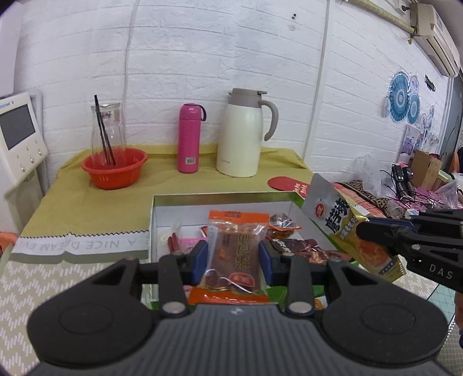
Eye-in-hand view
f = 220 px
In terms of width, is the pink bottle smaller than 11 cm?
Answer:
yes
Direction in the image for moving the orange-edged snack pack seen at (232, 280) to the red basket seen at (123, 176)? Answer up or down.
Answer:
up
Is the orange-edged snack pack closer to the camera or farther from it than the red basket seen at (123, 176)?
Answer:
closer
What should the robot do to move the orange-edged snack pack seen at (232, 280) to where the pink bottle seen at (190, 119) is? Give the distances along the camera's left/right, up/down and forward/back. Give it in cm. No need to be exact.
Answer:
left 13 / up 26 / forward 42
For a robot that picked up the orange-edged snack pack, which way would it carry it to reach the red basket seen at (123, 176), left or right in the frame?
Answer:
left
